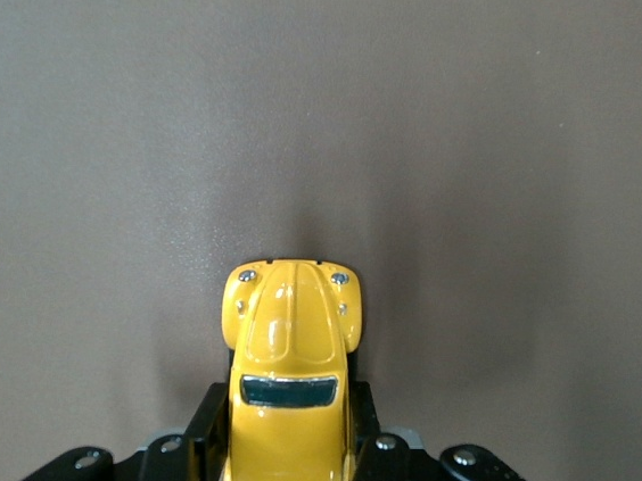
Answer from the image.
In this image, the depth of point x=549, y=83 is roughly 15 cm.
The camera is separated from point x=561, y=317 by 16 cm.
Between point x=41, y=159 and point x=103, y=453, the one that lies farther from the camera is point x=41, y=159.
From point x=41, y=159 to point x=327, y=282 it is 11 cm.
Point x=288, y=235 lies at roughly 15 cm from the camera.
